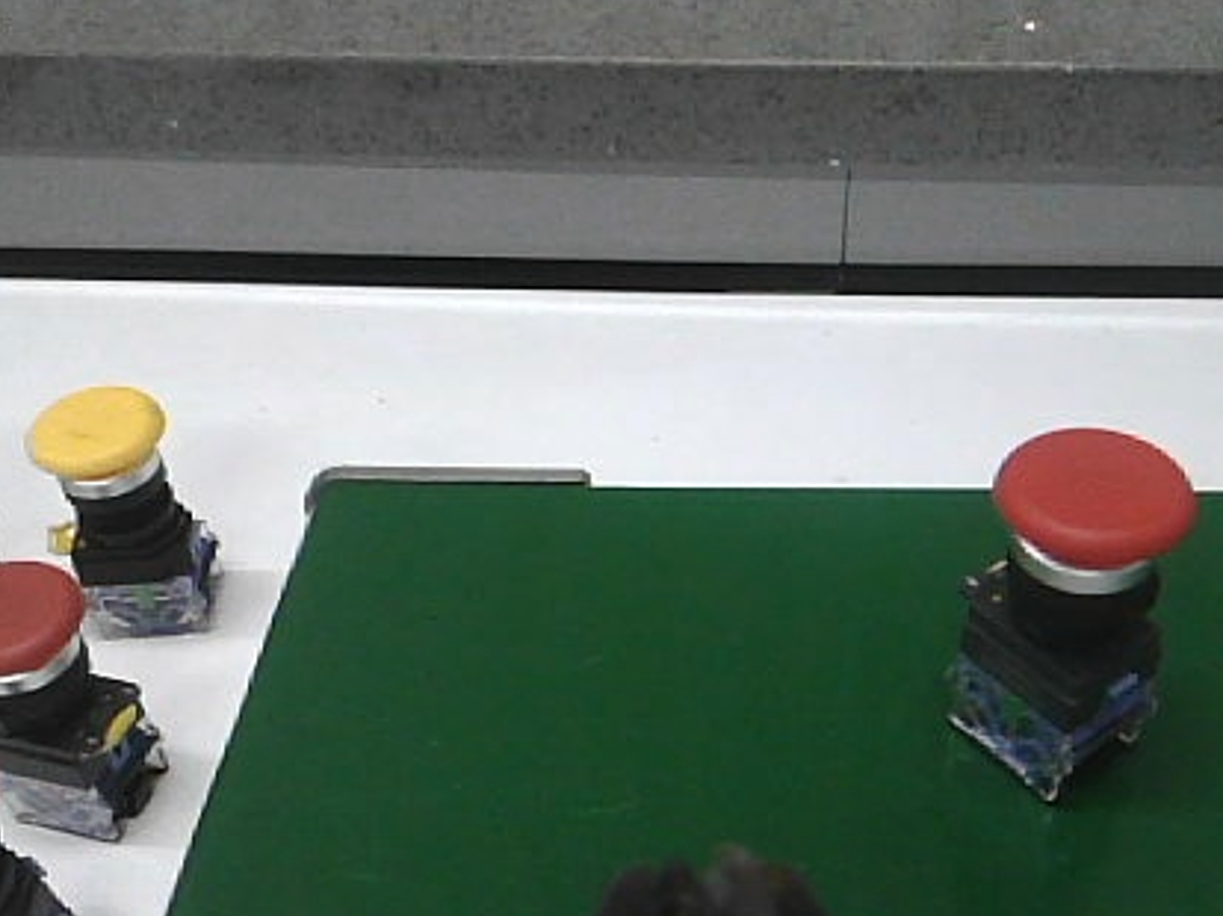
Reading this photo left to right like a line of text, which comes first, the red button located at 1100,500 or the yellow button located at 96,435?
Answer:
The yellow button
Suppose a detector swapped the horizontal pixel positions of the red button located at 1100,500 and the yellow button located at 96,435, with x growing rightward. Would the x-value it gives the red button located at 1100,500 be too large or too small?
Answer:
Too small
